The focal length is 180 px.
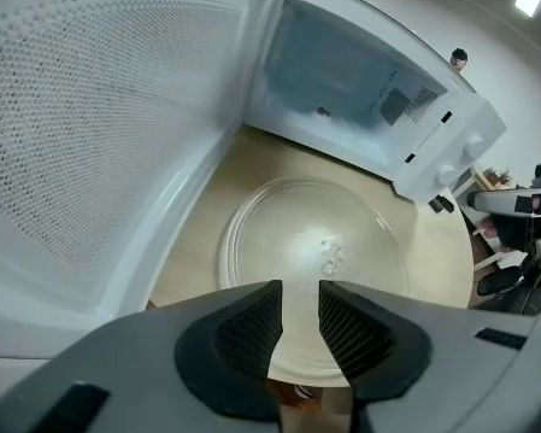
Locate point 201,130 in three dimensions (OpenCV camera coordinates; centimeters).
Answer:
(-7.3, -8.6, 17.4)

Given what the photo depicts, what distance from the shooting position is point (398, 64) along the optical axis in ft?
0.959

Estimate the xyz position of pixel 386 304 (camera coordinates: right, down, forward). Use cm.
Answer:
(4.6, 3.8, 6.4)

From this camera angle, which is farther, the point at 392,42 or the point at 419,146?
the point at 419,146

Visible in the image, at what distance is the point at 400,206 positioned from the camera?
320 mm

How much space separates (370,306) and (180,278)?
0.167 m

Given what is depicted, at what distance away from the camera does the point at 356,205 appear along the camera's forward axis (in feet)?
0.916

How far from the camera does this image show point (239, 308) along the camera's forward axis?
76 mm

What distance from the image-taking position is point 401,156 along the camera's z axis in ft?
0.913

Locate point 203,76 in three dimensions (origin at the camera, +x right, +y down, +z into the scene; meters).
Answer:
(-0.061, -0.114, 0.126)

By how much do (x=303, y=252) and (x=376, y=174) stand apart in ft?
0.807

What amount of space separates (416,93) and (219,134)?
14.53 inches

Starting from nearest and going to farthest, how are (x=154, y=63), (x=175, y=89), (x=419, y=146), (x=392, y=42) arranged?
(x=154, y=63), (x=175, y=89), (x=392, y=42), (x=419, y=146)

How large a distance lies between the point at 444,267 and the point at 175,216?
0.458 meters

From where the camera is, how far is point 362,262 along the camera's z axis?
0.740ft

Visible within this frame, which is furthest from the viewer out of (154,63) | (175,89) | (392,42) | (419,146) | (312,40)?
(312,40)

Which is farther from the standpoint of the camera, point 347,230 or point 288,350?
point 347,230

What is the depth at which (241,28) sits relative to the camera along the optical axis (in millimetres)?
128

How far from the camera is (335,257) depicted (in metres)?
0.221

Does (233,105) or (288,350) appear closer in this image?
(288,350)

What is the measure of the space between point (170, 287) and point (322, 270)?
16.1 cm

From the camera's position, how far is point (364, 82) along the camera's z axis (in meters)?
0.367

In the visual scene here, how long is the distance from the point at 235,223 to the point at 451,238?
1.640 feet
